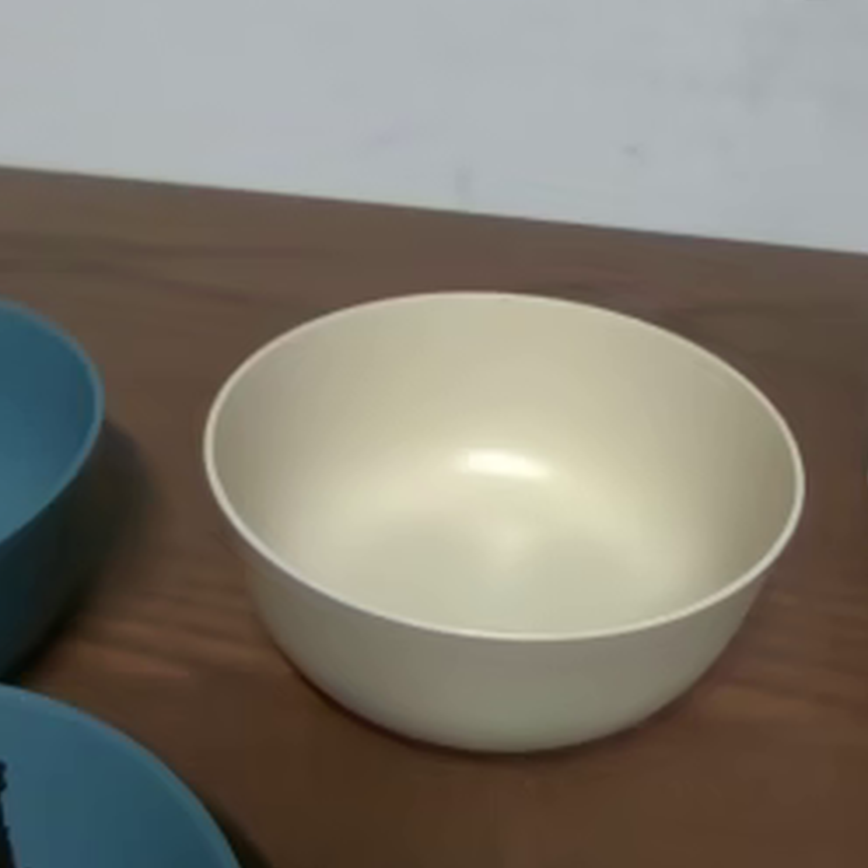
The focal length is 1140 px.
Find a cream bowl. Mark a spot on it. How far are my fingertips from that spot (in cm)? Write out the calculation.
Where the fingertips would meet: at (523, 810), depth ~ 9.5 cm
Cream bowl: at (505, 477), depth ~ 39.9 cm
Forward = object depth - fingertip depth = 39.9 - 9.5 = 30.4 cm
Right of the fingertips ~ -0.9 cm
Down from the fingertips ~ -0.9 cm
Distance = sqrt(forward**2 + right**2 + down**2) = sqrt(30.4**2 + (-0.9)**2 + (-0.9)**2) = 30.4 cm
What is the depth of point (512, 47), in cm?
57.3
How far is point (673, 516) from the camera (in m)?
0.372
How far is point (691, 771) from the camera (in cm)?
30.9
